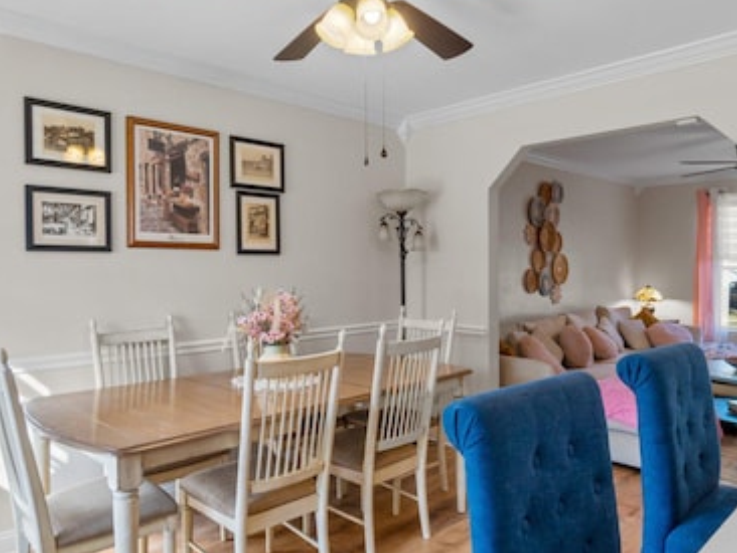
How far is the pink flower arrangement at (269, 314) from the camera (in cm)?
253.5
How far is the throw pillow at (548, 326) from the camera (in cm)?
510.2
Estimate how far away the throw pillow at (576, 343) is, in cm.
496.1
